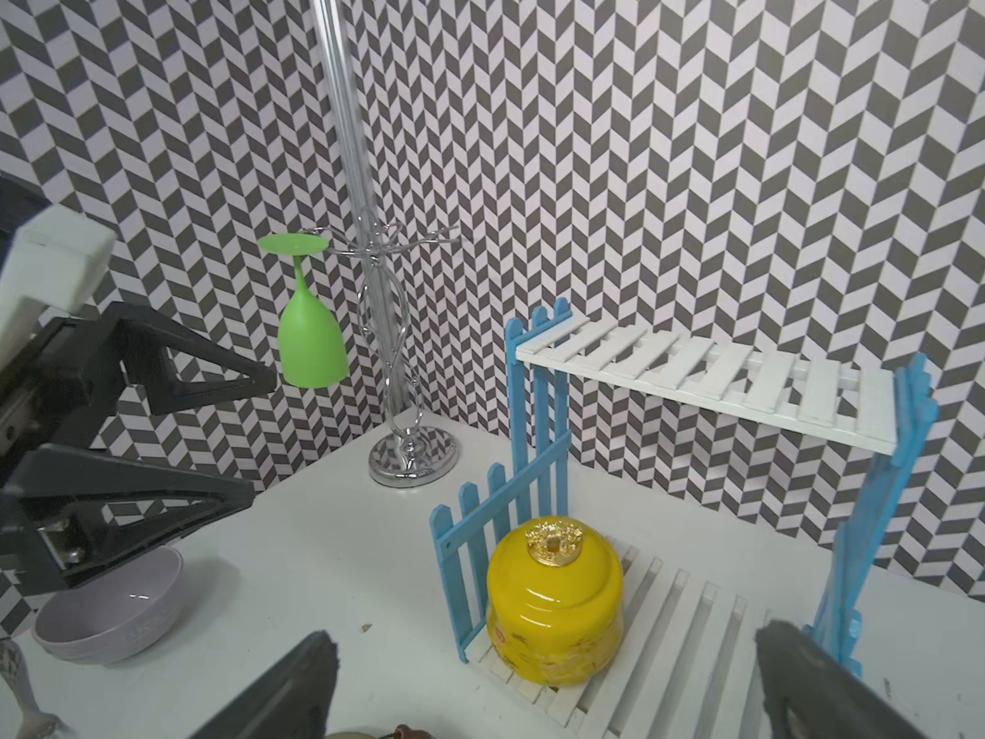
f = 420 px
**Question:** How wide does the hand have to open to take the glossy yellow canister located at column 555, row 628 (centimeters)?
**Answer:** Close to 11.6cm.

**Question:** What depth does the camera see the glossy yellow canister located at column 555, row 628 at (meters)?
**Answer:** Roughly 0.348m from the viewpoint.

